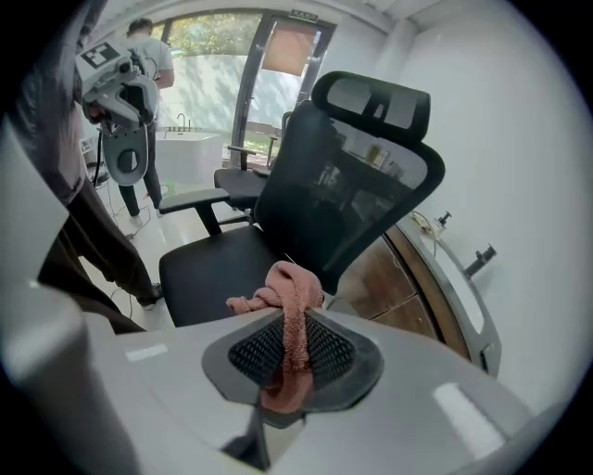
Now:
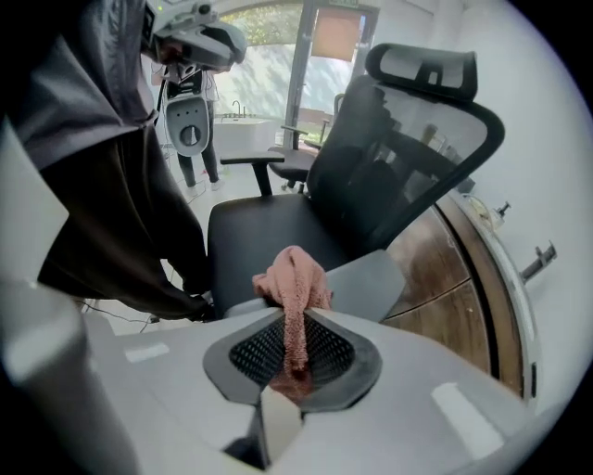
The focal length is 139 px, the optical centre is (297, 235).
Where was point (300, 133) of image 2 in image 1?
[248, 153]
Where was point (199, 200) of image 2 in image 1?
[145, 231]
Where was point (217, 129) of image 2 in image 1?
[159, 147]
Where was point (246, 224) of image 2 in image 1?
[198, 271]
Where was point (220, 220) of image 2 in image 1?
[171, 267]
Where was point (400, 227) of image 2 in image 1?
[348, 264]
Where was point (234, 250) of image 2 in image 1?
[193, 304]
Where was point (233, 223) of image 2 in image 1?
[184, 271]
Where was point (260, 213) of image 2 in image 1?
[211, 255]
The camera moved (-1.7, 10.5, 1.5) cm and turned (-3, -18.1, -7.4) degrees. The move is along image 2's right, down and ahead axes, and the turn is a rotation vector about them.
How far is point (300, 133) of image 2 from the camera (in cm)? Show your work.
In image 1: (248, 153)
Lens distortion: too large to triangulate
Depth by eye ≈ 102.7 cm
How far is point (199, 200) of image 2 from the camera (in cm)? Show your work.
In image 1: (145, 231)
Lens distortion: too large to triangulate
Depth by eye ≈ 120.8 cm
